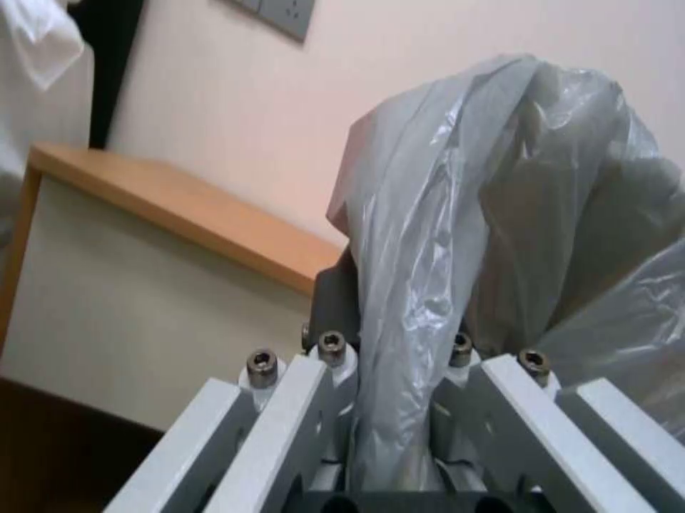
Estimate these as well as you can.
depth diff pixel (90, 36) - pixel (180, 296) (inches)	8
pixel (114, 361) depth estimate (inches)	12
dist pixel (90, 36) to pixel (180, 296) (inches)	16
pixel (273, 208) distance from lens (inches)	26
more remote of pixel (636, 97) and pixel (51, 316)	pixel (636, 97)
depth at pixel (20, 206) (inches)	11
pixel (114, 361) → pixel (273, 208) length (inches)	15
